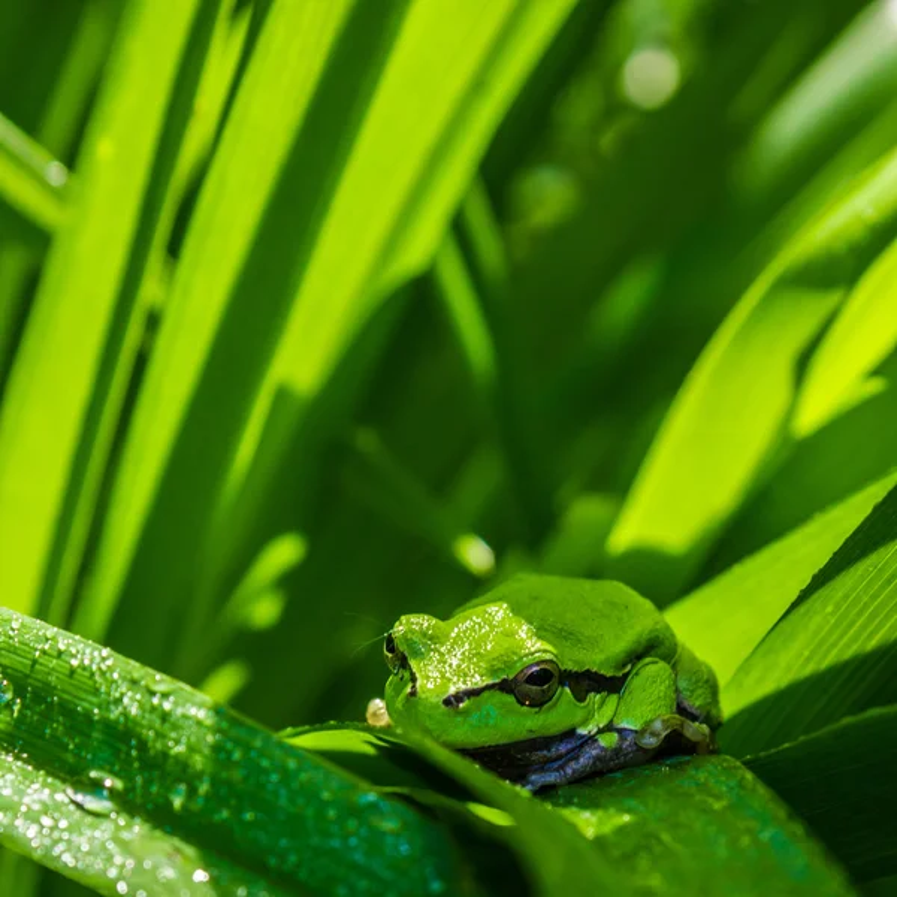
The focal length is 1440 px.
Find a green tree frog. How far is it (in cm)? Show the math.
Position in the image: (552, 680)
Opposite edges: (390, 669), (716, 692)
Size in the image = √((716 - 390)² + (692 - 669)²) = 327 px
True size ≈ 3.2 cm
Distance from the camera = focal length × true size / size in the image = 1440 × 3.2 / 327 = 14.1 cm
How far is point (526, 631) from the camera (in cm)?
14.0
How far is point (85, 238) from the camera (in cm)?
14.9
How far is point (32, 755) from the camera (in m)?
0.11
